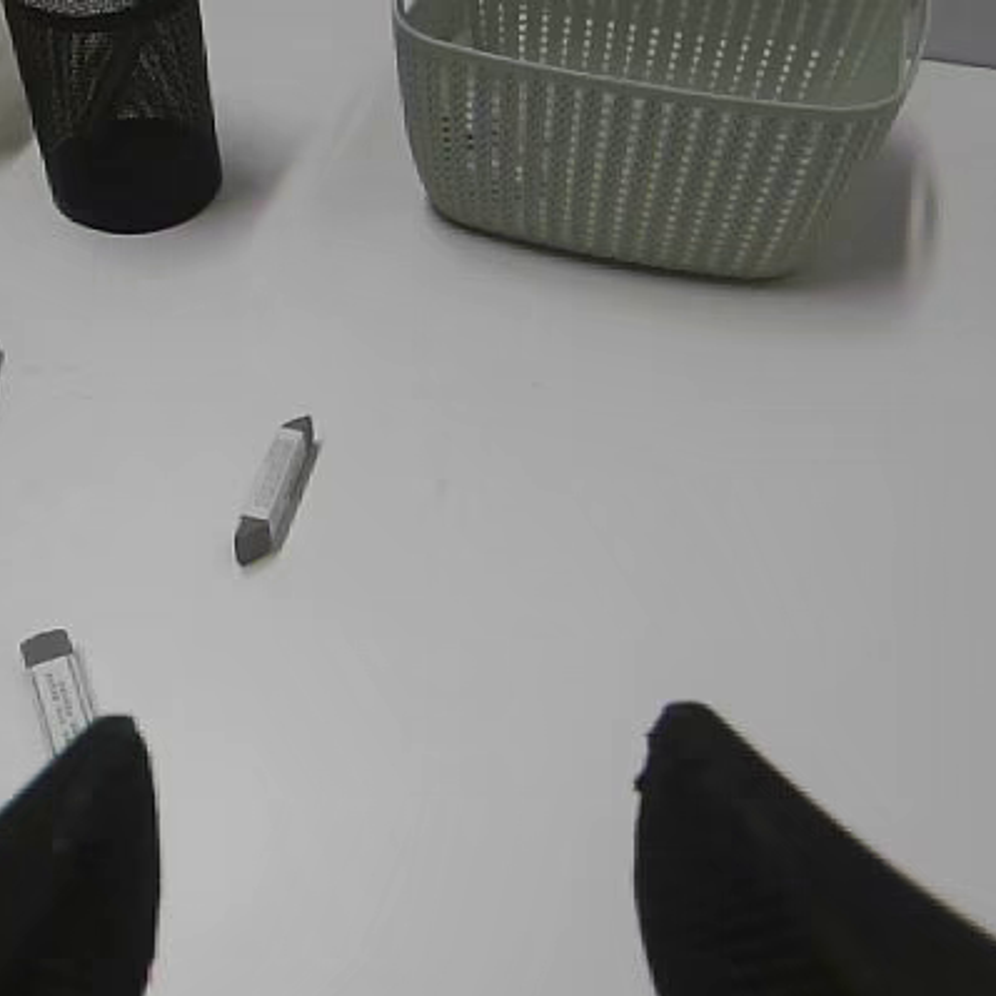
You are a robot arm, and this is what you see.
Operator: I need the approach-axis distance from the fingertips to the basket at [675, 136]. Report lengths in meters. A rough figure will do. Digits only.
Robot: 0.37
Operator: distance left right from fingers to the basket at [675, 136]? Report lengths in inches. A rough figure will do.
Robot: 4 right
